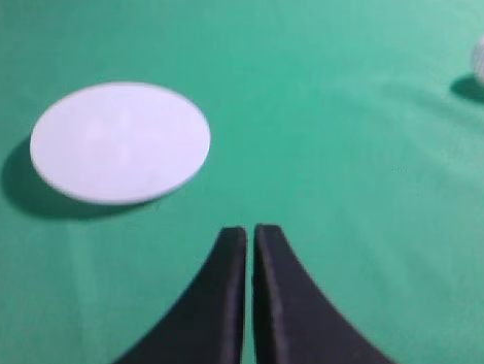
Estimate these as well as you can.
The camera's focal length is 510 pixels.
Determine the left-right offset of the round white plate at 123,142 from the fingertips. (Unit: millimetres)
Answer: It comes to 84 millimetres to the left.
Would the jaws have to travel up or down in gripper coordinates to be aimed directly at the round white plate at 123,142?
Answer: Go down.
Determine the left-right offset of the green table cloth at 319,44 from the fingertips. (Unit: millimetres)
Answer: It comes to 63 millimetres to the right.
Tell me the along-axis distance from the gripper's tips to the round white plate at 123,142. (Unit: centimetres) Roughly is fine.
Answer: About 21 centimetres, forward only.
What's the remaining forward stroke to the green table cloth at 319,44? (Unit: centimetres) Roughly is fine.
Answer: The green table cloth at 319,44 is 34 centimetres ahead.
